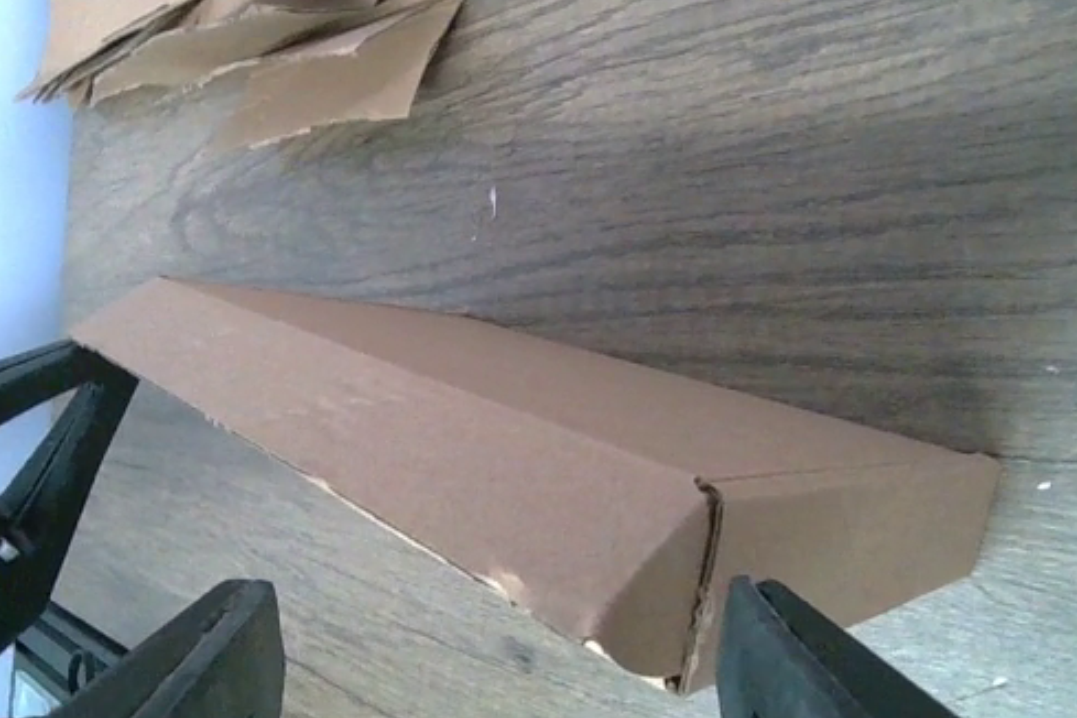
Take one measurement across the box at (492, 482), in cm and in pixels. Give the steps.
Real span ≈ 16.4 cm
Opposite edges: (178, 398), (912, 596)
Span in the image = √((912 − 178)² + (596 − 398)²) = 760 px
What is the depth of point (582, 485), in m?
0.13
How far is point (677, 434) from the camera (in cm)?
15.6
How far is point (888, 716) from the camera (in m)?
0.06
